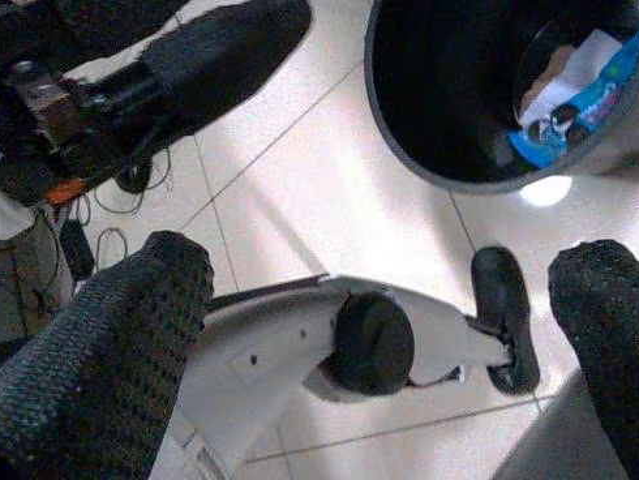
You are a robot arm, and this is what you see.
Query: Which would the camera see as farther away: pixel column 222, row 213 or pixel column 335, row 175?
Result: Pixel column 222, row 213.
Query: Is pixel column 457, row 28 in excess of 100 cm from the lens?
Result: No.
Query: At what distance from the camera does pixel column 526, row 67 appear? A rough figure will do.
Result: 61 cm.
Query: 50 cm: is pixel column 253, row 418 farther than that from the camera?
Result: No.
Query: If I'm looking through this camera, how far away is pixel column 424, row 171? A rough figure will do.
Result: 48 cm.
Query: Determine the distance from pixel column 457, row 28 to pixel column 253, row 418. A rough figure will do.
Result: 47 cm.
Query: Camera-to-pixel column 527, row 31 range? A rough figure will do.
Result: 59 cm.
